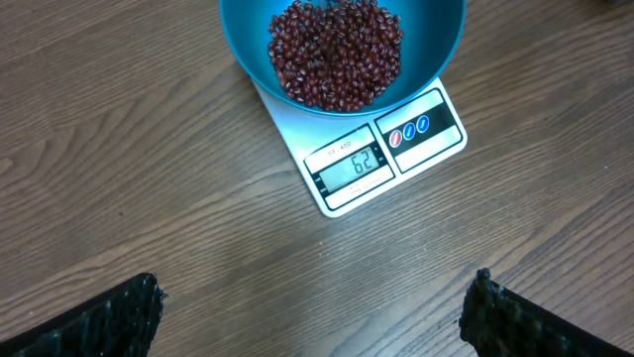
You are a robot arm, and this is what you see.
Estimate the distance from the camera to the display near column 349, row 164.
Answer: Roughly 11.4 inches
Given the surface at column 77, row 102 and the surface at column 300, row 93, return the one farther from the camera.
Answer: The surface at column 77, row 102
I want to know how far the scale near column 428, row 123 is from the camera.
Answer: Roughly 11.6 inches
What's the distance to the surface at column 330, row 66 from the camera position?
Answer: Roughly 10.6 inches
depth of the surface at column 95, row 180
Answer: Roughly 12.0 inches
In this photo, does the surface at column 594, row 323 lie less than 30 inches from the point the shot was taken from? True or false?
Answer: True
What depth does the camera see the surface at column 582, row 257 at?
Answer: Roughly 11.9 inches
